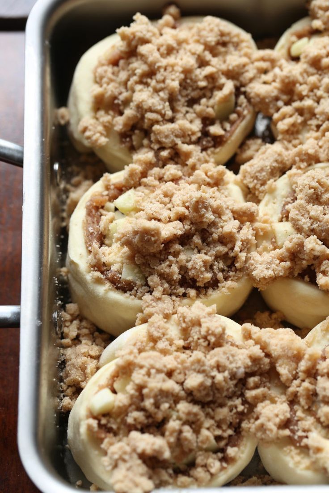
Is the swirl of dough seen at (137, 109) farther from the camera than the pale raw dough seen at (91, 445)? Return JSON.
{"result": true}
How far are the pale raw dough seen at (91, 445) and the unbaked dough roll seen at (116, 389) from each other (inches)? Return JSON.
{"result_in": 1.0}
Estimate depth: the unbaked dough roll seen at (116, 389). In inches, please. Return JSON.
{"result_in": 13.4}
